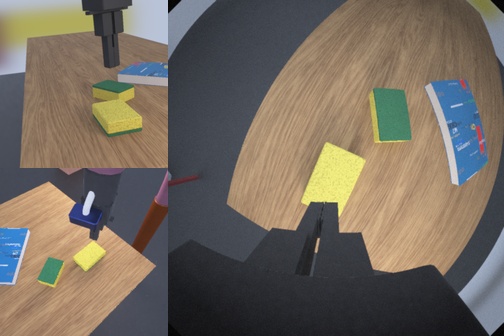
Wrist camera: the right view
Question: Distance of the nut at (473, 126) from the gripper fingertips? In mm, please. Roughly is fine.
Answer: 381 mm

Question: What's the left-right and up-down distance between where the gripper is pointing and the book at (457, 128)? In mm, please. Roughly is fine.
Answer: 274 mm to the right and 115 mm up

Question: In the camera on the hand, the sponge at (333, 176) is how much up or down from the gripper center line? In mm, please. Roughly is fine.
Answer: 16 mm up

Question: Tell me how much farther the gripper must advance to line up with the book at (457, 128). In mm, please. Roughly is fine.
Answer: 103 mm

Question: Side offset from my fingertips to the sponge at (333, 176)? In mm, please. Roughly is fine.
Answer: 8 mm to the right

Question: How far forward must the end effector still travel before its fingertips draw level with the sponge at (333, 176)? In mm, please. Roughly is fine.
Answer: 91 mm

